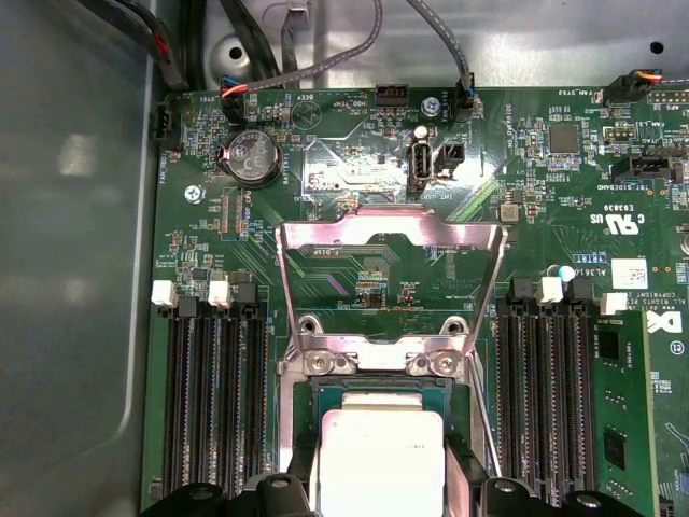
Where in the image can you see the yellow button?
Not found.
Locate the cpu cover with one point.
(324, 239)
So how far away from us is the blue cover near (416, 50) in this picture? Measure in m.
No blue cover in this image.
